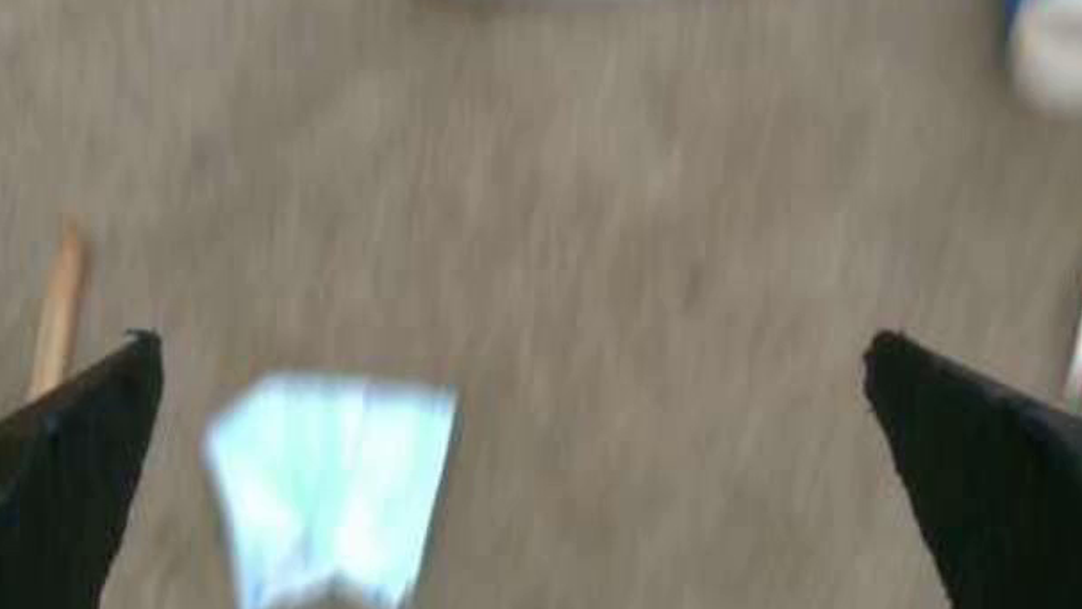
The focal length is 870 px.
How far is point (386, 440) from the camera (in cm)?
46.4
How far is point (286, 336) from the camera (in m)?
0.523
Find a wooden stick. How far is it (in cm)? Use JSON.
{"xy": [58, 322], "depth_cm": 55.3}
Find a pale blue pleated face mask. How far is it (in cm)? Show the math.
Position in the image: (325, 465)
Endpoints: (220, 502), (434, 502)
Size in the image = 434 - 220 = 214 px
True size ≈ 11.9 cm
Distance from the camera = focal length × true size / size in the image = 870 × 11.9 / 214 = 48.4 cm
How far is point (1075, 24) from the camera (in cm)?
45.2
